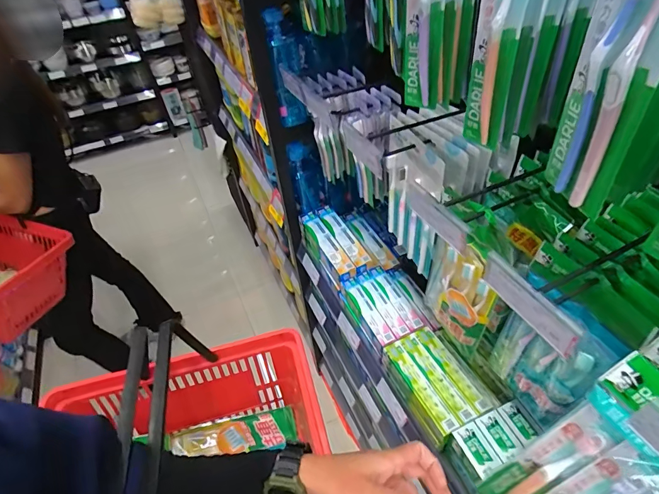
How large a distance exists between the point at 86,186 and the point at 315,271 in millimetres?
771

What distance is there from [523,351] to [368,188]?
0.418 meters

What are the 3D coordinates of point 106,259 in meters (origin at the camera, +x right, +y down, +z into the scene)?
(-0.845, 0.049, 1.455)

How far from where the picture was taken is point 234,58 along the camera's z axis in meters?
1.030

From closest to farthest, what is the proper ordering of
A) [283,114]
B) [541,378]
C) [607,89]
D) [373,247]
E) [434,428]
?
[607,89] → [541,378] → [434,428] → [283,114] → [373,247]

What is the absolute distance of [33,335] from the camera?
1823 millimetres

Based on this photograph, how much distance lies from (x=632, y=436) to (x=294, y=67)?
78.8cm

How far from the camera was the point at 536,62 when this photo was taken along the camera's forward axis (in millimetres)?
357

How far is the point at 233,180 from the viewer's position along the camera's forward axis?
192.7 cm

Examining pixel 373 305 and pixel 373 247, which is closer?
pixel 373 305

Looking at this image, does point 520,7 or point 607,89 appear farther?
point 520,7

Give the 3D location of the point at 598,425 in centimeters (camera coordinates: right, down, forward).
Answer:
(24.9, 16.5, 35.5)

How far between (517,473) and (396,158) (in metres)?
0.472

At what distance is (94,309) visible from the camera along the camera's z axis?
157.9 cm

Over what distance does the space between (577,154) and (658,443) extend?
0.715 feet

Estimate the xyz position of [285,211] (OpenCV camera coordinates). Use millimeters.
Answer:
(-128, -104, 1123)

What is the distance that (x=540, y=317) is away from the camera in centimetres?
33.5

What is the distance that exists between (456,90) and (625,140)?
0.226 m

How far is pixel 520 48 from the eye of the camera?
33.4 centimetres

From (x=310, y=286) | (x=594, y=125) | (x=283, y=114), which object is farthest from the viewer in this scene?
(x=310, y=286)

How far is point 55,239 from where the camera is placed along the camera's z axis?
41.45 inches

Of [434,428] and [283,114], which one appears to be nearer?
[434,428]

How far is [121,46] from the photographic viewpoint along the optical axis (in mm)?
2363
